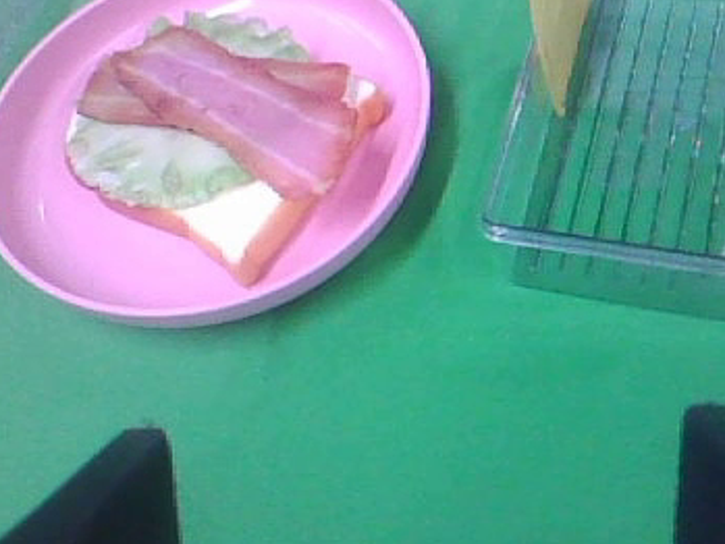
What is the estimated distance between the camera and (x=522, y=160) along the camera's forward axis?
1.400ft

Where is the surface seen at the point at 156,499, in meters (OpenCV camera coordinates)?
(-0.022, 0.024, 0.112)

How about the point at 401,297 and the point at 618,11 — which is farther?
the point at 618,11

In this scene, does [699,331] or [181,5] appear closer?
[699,331]

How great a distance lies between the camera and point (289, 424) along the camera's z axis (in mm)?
404

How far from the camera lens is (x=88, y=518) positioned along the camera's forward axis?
96 mm

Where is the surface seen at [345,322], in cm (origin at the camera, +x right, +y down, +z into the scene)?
(-0.7, 2.1, 42.3)

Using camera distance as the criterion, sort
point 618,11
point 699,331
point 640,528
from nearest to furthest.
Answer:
point 640,528 < point 699,331 < point 618,11

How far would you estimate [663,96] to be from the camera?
452 mm

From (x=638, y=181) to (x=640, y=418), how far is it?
0.349 feet

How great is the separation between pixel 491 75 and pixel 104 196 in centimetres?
18.3

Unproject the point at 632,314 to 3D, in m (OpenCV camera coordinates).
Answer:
(0.105, 0.017, 0.400)

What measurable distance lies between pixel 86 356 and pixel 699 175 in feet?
0.872

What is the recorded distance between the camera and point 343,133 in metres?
0.435

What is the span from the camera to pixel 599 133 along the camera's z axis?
448mm

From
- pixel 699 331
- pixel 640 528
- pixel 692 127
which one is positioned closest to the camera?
pixel 640 528

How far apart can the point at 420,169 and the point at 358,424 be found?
0.400ft

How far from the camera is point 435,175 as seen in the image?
1.489 feet

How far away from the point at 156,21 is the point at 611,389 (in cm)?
28.2

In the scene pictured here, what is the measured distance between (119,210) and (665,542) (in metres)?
0.267

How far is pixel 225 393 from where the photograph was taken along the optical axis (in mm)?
417

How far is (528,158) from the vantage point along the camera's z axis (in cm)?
43.4

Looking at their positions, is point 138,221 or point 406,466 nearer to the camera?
point 406,466
